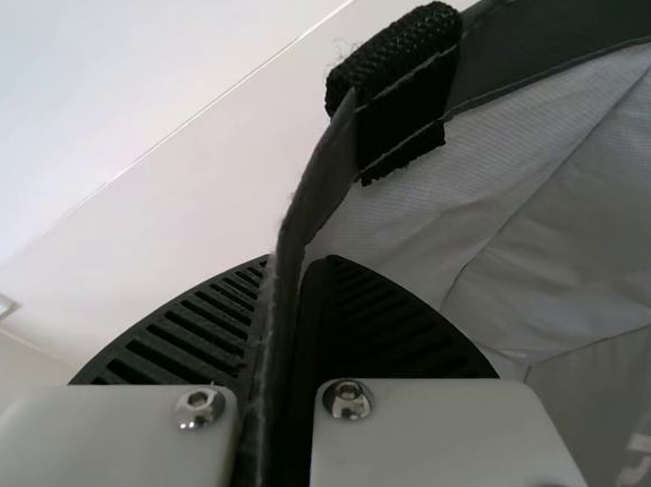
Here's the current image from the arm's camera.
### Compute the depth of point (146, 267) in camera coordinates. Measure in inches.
Approx. 21.1 in.

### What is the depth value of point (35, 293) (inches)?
Approx. 23.3 in.

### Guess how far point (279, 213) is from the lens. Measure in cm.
Approx. 45.4 cm.

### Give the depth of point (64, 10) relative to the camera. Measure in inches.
Approx. 13.0 in.

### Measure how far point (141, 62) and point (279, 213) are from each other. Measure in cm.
Approx. 18.4 cm.

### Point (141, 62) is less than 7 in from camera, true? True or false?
False.

